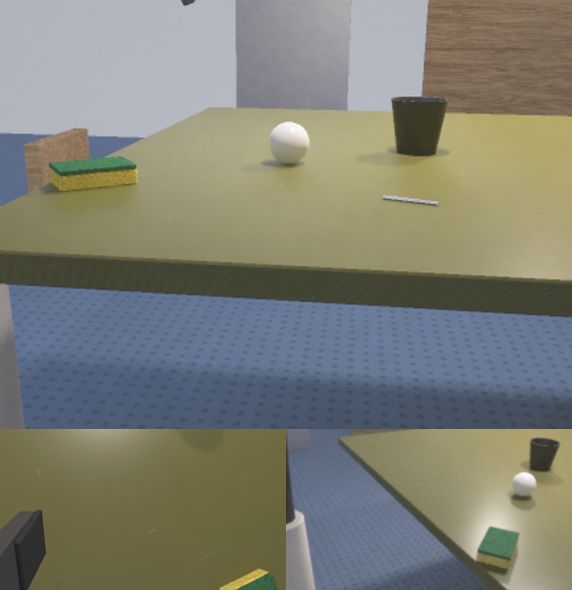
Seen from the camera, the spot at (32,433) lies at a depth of 32.8 centimetres.
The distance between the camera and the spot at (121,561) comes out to 36.4 centimetres.
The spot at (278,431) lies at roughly 40.8 centimetres from the camera.
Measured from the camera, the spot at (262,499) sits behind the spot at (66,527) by 6.3 centimetres.
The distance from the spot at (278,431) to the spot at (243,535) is 12.9 centimetres.
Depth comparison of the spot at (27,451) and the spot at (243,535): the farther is the spot at (243,535).
